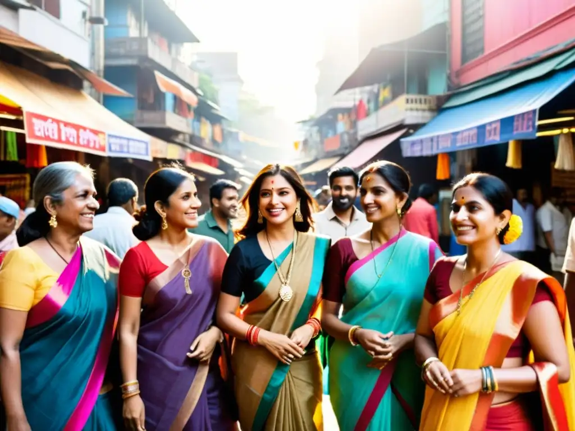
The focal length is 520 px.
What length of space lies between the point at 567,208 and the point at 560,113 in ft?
5.17

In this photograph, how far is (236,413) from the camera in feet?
8.43

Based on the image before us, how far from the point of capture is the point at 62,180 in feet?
7.49

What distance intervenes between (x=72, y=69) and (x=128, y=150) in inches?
67.1

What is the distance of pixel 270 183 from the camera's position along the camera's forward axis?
2500 mm

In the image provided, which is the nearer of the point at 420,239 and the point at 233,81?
the point at 420,239

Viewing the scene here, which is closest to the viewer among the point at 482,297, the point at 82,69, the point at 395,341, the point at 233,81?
the point at 482,297

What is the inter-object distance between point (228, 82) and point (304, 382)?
173ft

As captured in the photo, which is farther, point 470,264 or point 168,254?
point 168,254

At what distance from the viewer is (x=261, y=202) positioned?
99.4 inches

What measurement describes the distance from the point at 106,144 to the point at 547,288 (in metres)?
7.30

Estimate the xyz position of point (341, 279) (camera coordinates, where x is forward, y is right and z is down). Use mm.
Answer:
(2510, 261, 310)

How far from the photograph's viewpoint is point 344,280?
251 cm

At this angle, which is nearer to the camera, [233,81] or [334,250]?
[334,250]

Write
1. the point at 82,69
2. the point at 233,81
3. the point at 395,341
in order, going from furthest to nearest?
1. the point at 233,81
2. the point at 82,69
3. the point at 395,341

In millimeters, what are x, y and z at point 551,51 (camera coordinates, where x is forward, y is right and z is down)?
(7664, 3930, -2443)

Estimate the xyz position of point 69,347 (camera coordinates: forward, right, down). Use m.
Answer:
(2.23, -0.95, 0.57)

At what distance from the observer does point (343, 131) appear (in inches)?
952

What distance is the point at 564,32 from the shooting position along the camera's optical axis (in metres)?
8.06

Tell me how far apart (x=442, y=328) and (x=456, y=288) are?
17cm

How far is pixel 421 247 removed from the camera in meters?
2.49

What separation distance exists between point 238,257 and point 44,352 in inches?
36.4

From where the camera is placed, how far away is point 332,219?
4.98 metres
